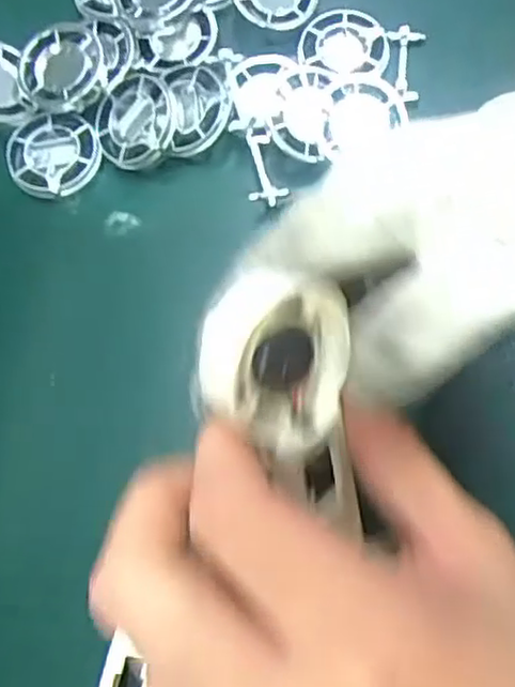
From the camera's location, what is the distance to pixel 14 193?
308 millimetres

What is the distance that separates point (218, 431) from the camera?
0.567 feet

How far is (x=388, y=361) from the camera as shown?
167mm

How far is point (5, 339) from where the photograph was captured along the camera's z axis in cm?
29.2

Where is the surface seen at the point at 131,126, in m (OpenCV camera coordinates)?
(-0.052, -0.089, 0.295)

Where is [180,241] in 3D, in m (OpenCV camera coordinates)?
(-0.032, -0.043, 0.301)

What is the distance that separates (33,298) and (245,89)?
0.123 meters

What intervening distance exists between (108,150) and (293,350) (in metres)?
0.165

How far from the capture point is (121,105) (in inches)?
11.77

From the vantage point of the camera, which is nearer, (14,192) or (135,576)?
(135,576)

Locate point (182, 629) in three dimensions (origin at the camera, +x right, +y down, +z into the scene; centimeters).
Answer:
(-1.5, 5.7, 14.8)

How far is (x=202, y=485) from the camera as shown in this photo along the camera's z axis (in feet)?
0.537

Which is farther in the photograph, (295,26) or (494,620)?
(295,26)

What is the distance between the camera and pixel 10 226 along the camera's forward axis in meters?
0.304

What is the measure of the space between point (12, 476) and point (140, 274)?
0.092 metres

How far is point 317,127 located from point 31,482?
0.178 metres

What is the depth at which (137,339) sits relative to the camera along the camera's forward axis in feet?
0.969

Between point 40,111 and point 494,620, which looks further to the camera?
point 40,111

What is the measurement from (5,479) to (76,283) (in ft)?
0.264

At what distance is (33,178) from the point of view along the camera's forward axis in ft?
0.989

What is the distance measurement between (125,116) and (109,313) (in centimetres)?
8.2
